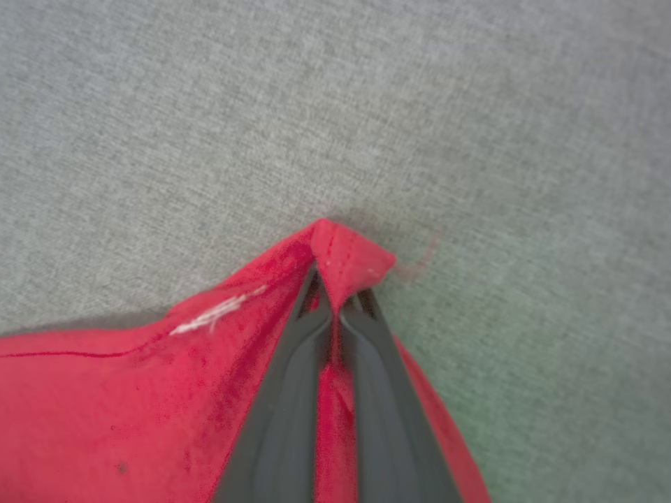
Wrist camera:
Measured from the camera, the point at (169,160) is 9.8 cm away.
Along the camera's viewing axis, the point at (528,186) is 9.4 cm out.
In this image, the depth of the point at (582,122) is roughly 9.3 cm.
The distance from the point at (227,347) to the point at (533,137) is 10.3 cm.
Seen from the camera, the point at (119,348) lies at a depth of 9.7 cm.
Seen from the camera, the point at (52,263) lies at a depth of 10.2 cm.
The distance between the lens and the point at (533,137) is 9.3 cm.
